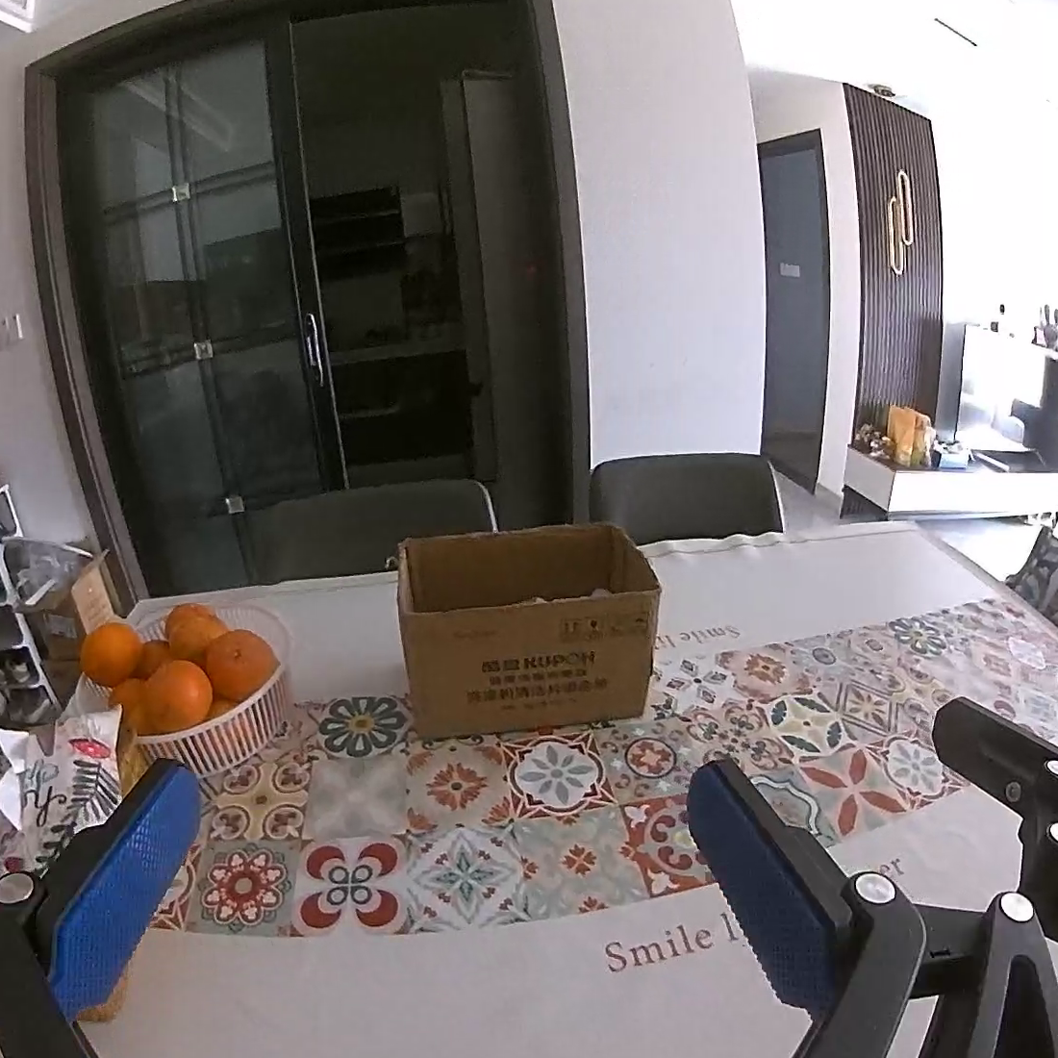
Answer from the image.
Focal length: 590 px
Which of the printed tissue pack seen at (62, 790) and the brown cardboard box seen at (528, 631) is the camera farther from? The brown cardboard box
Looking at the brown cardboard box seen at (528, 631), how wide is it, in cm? About 23.0cm
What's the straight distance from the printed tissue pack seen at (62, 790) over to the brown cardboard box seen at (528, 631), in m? About 0.395m
